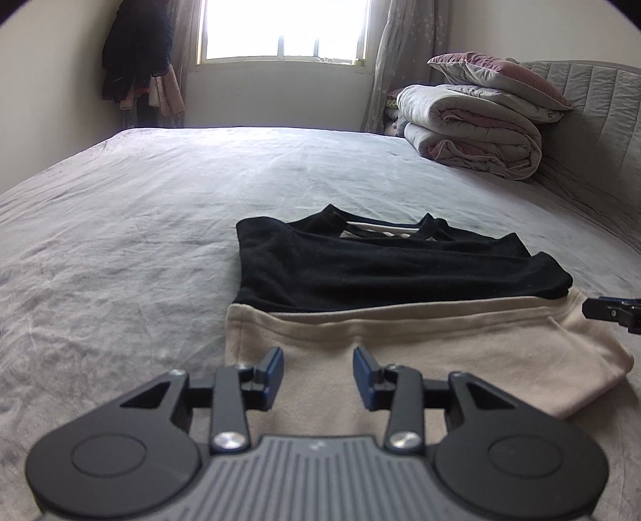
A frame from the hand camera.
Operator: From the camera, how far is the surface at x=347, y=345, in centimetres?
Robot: Around 20.5 cm
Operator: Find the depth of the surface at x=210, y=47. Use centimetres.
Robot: Around 184.0 cm
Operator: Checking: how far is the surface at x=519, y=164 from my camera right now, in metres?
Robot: Around 0.864 m
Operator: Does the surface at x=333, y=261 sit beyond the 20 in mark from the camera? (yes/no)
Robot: No
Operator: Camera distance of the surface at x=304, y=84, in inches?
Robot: Around 79.7 in
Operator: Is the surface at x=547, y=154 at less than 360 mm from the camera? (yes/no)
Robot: No
